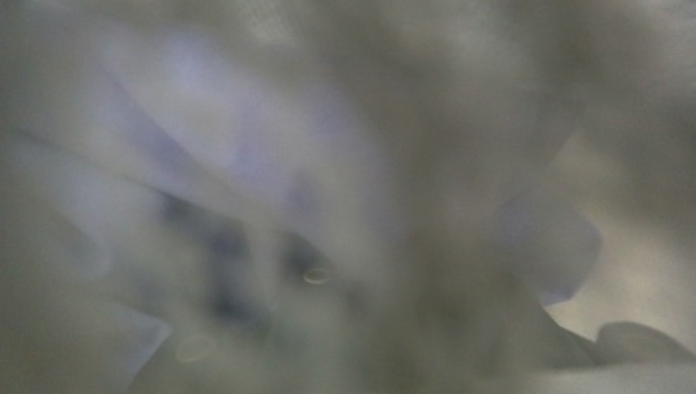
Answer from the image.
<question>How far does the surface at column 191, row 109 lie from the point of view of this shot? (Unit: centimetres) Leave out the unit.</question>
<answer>8.8</answer>
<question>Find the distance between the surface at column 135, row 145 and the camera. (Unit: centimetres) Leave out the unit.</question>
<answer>8.6</answer>
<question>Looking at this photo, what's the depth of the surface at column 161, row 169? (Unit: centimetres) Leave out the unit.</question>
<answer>8.2</answer>
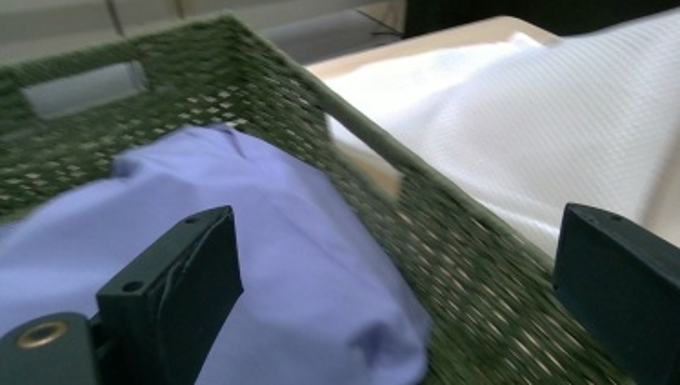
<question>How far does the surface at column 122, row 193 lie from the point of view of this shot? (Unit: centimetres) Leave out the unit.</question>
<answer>22.7</answer>
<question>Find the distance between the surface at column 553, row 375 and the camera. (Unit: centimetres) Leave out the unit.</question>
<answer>18.9</answer>
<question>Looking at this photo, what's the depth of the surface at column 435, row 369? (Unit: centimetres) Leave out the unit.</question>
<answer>24.3</answer>
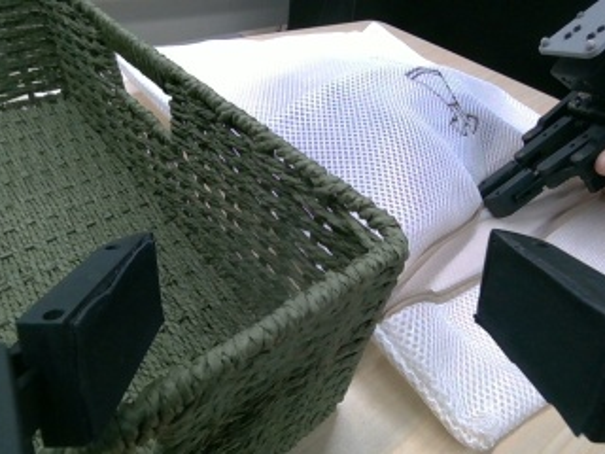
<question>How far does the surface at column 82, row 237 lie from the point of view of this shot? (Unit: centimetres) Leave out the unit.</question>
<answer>25.3</answer>
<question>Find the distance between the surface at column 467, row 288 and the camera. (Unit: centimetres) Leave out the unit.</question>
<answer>27.5</answer>
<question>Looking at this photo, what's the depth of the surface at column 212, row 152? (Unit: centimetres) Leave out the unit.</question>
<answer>19.5</answer>
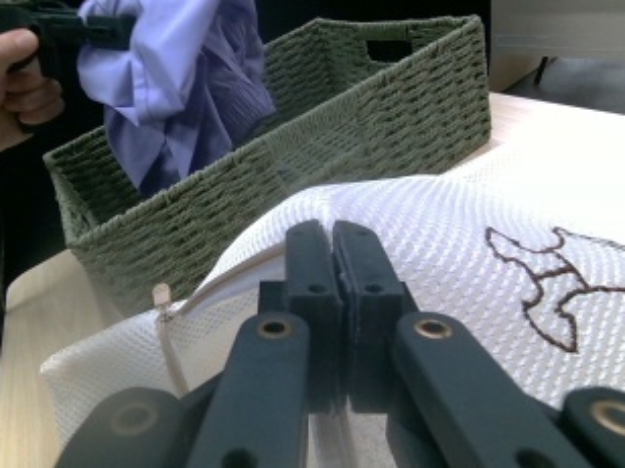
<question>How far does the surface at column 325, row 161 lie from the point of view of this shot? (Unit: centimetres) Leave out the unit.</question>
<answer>35.6</answer>
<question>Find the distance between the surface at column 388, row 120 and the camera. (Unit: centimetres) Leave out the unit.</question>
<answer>37.6</answer>
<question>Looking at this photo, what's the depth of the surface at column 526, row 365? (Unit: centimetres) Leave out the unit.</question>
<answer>14.9</answer>
